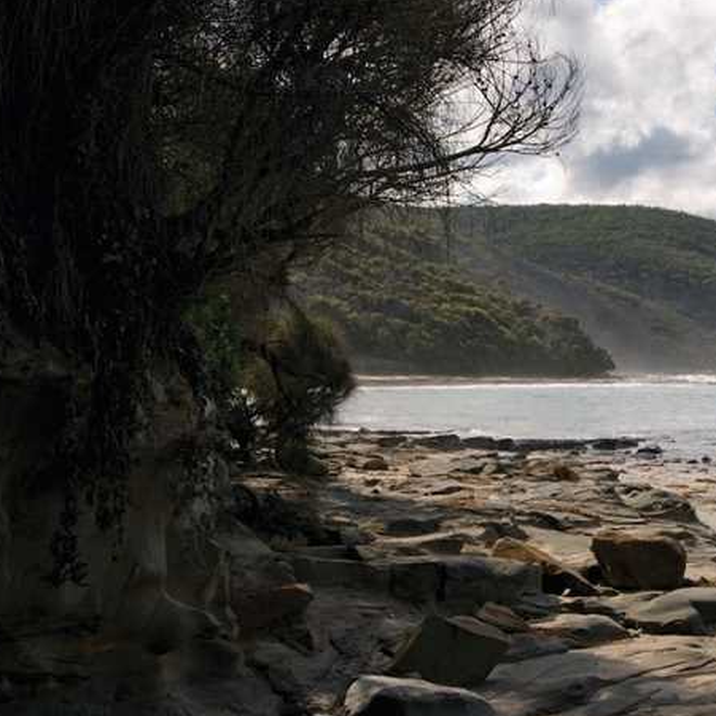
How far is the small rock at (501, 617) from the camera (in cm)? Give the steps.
Endpoints: (480, 606), (526, 631)
Physical span ≈ 31.1 cm
Apparent span = √((526 - 480)² + (631 - 606)²) = 52 px
Focal length ≈ 1050 px
Depth = focal length · physical span / apparent span = 1050 · 31.1 / 52 = 628.0 cm
